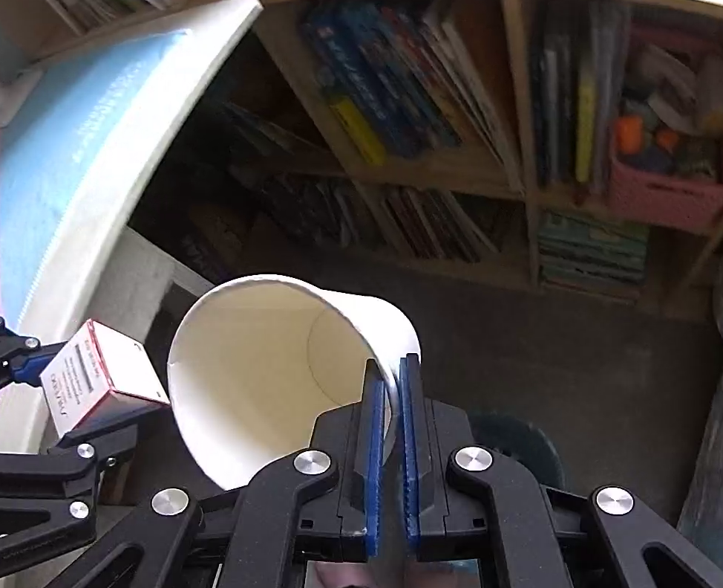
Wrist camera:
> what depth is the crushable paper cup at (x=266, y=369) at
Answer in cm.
15.7 cm
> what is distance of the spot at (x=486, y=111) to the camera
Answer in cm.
47.3 cm
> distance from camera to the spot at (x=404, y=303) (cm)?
104.0 cm
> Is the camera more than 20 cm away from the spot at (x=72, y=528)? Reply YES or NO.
NO
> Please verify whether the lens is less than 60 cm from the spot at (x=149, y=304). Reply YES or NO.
YES
